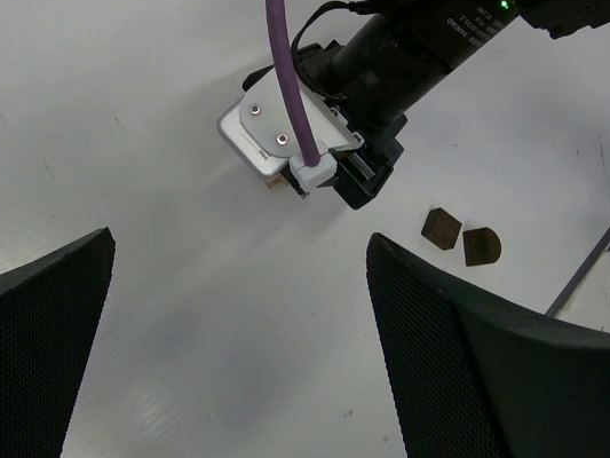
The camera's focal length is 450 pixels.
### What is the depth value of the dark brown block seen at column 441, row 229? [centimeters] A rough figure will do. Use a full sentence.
From where the picture was taken, the dark brown block seen at column 441, row 229 is about 43 centimetres away.

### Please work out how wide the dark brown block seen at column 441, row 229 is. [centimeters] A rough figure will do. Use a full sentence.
From the image, the width of the dark brown block seen at column 441, row 229 is estimated at 3 centimetres.

